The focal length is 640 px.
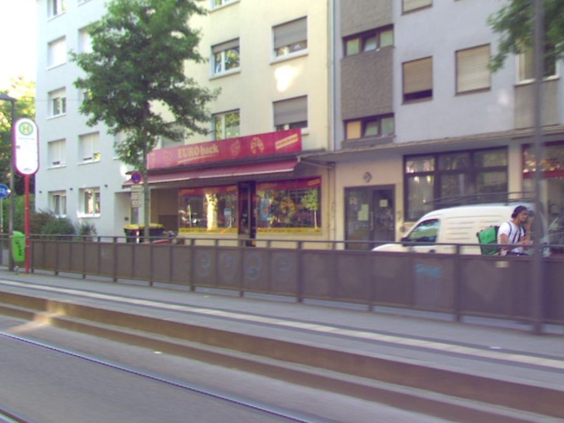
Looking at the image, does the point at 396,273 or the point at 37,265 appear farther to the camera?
the point at 37,265

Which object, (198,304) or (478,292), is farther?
(198,304)

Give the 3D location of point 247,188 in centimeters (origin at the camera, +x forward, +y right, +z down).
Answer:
(2919, -150, -98)

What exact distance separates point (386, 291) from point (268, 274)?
2.37m

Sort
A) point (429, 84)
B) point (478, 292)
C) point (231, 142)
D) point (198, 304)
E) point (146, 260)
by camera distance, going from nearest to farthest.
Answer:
point (478, 292) → point (198, 304) → point (146, 260) → point (429, 84) → point (231, 142)

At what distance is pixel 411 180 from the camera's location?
19.7 meters

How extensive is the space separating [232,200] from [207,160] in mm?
2024

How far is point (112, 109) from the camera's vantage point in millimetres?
21909

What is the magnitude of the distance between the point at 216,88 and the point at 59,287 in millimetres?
15501

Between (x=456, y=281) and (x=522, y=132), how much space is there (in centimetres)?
864

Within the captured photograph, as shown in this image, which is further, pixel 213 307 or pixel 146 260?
pixel 146 260

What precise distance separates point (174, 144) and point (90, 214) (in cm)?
1093

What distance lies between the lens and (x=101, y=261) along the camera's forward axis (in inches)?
563

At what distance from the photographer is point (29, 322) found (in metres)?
10.2

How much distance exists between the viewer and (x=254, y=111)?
2523 cm

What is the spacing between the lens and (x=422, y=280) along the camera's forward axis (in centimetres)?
799

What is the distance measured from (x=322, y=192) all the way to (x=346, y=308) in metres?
18.1

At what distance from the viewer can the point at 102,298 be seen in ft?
35.4

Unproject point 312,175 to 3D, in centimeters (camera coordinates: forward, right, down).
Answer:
(2276, 113, -124)

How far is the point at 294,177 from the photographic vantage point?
76.5 ft

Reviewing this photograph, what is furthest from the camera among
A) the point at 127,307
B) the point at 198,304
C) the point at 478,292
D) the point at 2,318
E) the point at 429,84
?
the point at 429,84

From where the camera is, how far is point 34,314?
409 inches

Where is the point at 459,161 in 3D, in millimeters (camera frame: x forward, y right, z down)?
(18311, 5234, -1434)
